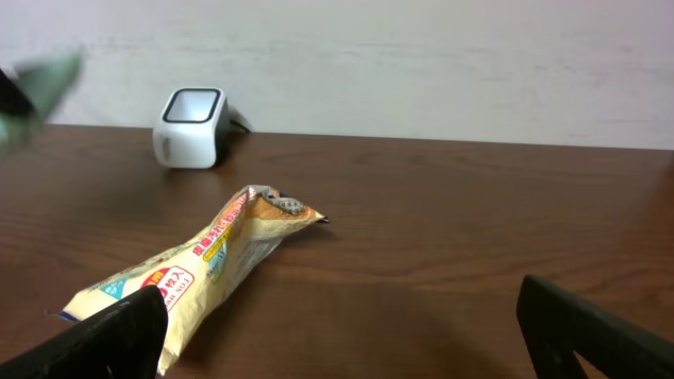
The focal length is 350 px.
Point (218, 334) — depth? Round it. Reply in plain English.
Seen from the camera, point (218, 334) lies at a depth of 27 cm.
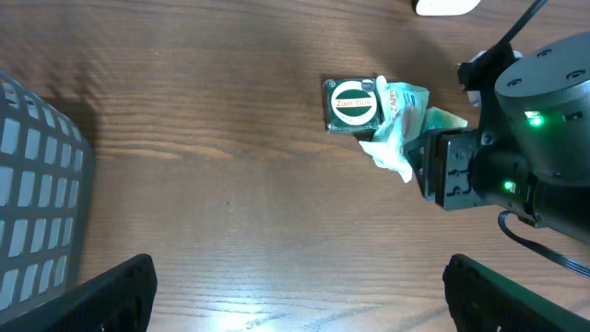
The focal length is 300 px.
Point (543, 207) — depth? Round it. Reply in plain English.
Seen from the camera, point (543, 207) lies at a depth of 19 cm.
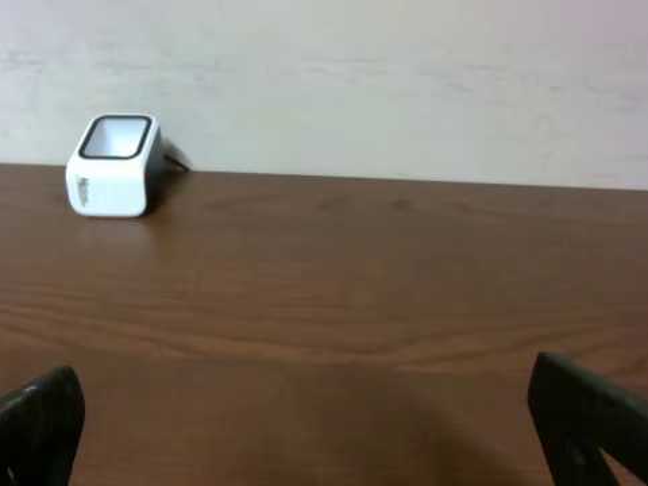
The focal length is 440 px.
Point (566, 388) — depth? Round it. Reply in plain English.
Seen from the camera, point (566, 388) lies at a depth of 8 cm.
